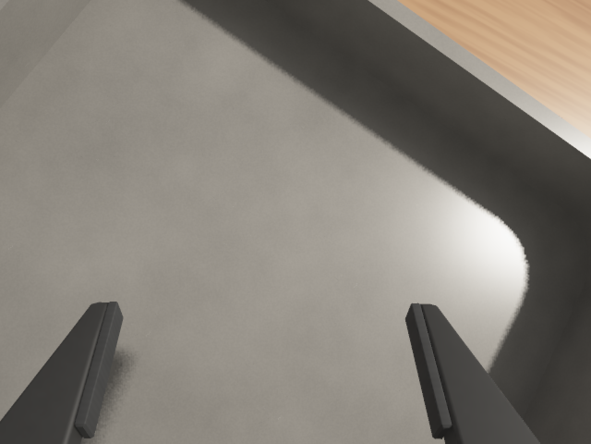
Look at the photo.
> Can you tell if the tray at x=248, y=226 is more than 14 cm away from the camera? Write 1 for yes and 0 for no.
1
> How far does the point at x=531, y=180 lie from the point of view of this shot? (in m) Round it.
I'd say 0.22 m.
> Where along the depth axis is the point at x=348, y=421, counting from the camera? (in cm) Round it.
I'd say 19 cm.
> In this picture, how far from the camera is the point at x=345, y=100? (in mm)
Around 212 mm.
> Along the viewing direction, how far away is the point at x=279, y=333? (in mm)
Its depth is about 191 mm.
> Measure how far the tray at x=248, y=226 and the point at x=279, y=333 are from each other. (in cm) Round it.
My estimate is 4 cm.
